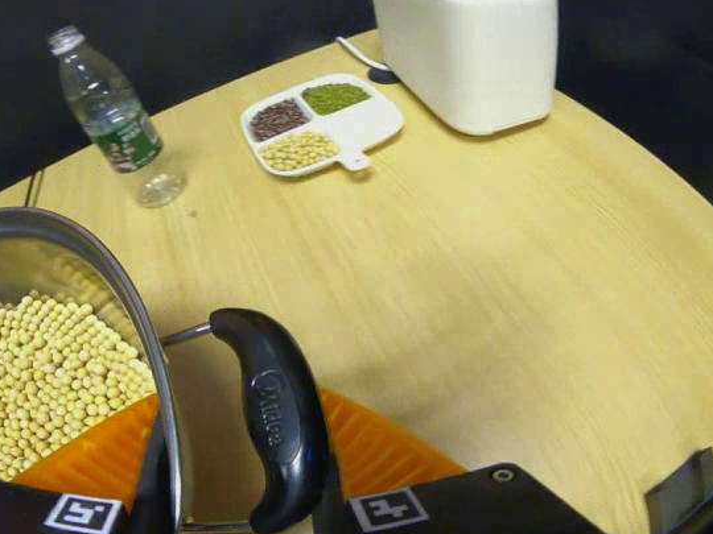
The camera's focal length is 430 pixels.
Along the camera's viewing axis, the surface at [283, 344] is 0.125 m out.
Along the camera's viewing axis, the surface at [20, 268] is 0.169 m out.
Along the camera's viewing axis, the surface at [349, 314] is 0.293 m out.
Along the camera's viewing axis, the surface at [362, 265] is 0.316 m out.
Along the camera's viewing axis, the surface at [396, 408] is 0.250 m out.
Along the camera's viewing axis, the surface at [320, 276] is 0.315 m out.
